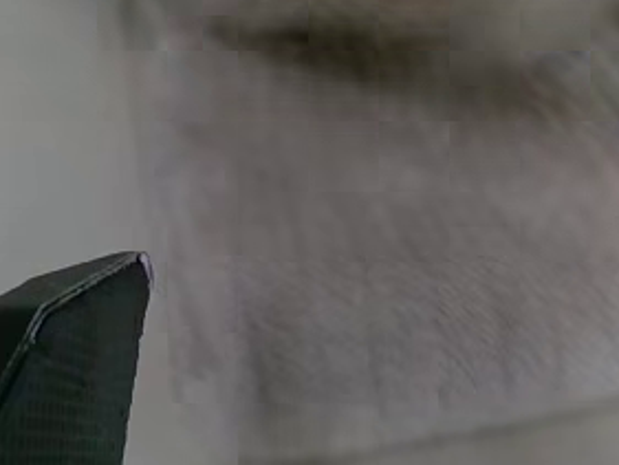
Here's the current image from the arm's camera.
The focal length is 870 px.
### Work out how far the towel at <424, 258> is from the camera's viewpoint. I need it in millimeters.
186 millimeters.

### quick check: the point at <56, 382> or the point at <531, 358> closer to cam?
The point at <56, 382>.

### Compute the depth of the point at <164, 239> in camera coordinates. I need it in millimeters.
178 millimeters.

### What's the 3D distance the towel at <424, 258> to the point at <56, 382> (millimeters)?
119 millimeters.

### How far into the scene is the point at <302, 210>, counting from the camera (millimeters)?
186 millimeters.

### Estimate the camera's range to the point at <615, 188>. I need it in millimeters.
210 millimeters.

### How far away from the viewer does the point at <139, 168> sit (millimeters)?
188 millimeters.

